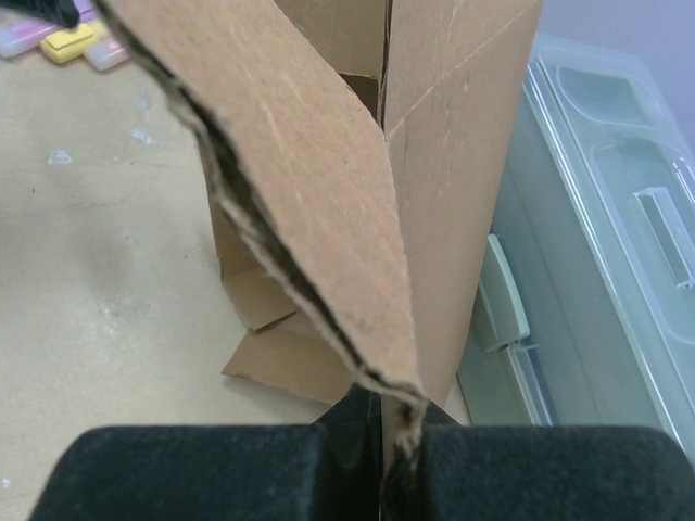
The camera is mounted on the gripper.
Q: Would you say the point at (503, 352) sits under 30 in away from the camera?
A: yes
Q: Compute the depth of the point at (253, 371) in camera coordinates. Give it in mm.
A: 386
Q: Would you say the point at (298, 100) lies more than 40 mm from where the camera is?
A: yes
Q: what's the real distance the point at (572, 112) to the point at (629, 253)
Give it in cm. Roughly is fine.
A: 12
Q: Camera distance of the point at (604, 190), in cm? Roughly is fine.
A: 34
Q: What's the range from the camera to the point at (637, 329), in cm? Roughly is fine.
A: 30
